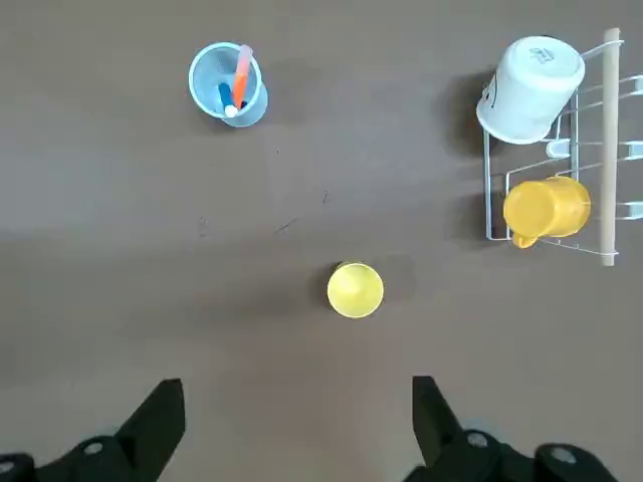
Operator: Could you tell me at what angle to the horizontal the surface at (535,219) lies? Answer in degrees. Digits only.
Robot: 50
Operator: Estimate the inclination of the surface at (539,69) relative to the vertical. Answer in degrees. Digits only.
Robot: 56
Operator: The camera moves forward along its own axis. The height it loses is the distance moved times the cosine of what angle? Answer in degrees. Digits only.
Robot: 9
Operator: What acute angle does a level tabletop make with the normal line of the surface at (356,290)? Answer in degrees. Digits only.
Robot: 76
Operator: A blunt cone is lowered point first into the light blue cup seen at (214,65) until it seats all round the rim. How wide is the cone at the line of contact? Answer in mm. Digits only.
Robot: 81
